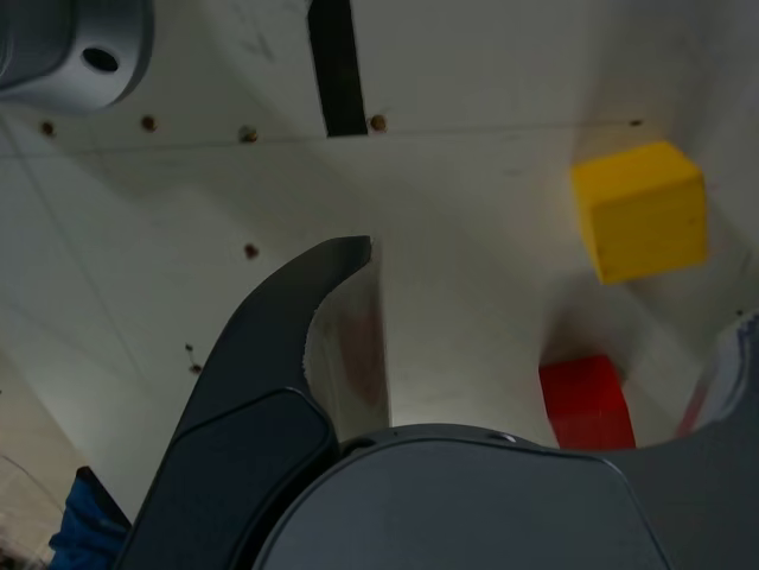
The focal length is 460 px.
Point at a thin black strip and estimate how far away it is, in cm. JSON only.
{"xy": [330, 18], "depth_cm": 19.4}
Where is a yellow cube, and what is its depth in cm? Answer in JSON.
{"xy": [642, 196], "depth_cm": 17.8}
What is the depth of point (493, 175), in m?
0.221
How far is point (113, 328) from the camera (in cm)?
32.7
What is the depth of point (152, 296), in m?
0.303
